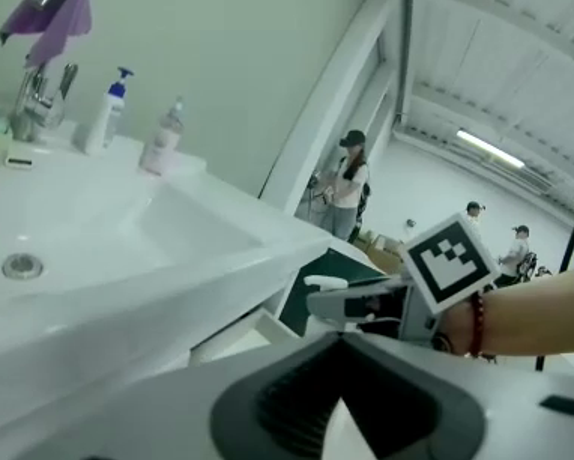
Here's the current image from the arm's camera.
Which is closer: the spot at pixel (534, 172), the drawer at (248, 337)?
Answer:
the drawer at (248, 337)
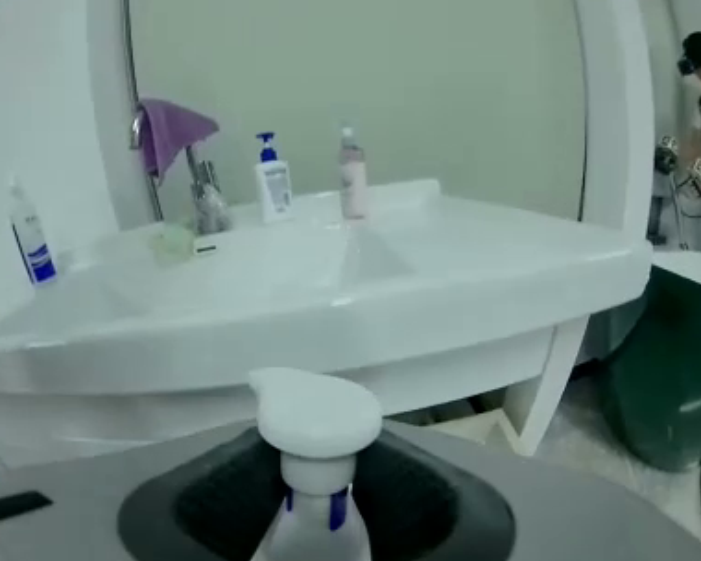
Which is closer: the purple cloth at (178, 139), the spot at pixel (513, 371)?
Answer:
the spot at pixel (513, 371)
